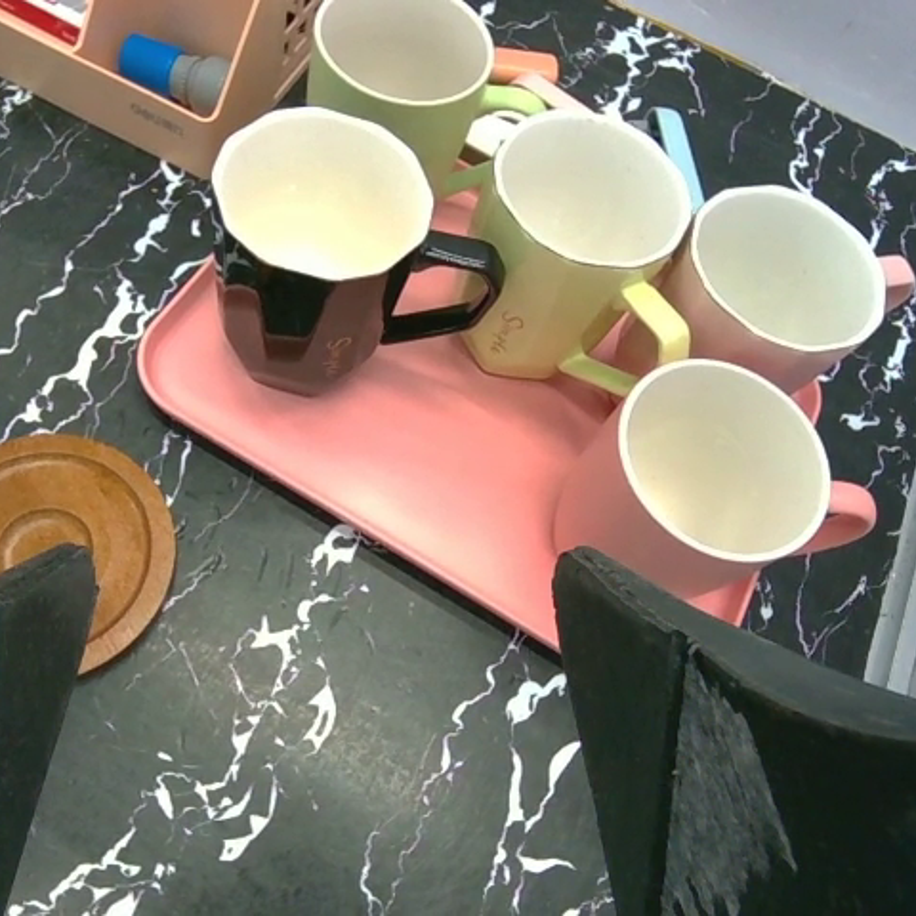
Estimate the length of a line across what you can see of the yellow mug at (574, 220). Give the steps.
True size ≈ 11.4 cm
Endpoints: (574, 111), (574, 376)
Apparent size = 376 − 111 = 265 px
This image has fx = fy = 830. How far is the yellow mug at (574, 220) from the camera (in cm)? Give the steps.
Depth = focal length × true size ÷ apparent size = 830 × 11.4 ÷ 265 = 35.7 cm
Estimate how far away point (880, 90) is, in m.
0.54
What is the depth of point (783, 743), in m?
0.07
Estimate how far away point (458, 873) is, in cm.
32.9
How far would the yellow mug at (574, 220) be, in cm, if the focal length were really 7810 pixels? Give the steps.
Depth = focal length × true size ÷ apparent size = 7810 × 11.4 ÷ 265 = 336.0 cm
